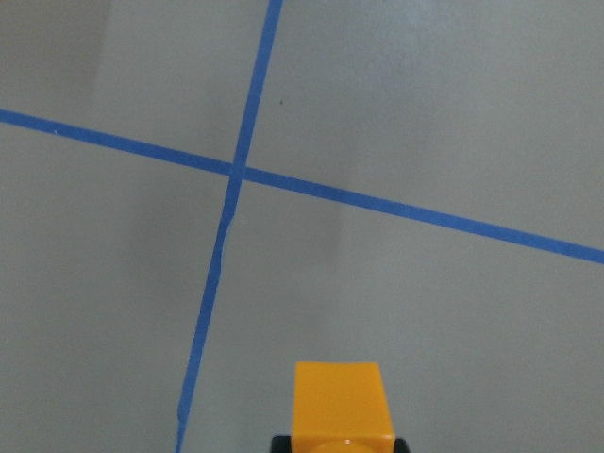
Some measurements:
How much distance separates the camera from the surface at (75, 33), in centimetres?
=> 32.6 centimetres
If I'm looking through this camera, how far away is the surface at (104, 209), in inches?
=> 13.2 inches
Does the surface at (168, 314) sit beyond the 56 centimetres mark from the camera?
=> no
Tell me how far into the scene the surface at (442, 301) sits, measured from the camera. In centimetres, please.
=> 33.0 centimetres
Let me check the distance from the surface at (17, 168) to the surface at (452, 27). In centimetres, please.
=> 34.3 centimetres
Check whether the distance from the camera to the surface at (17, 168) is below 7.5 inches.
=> no
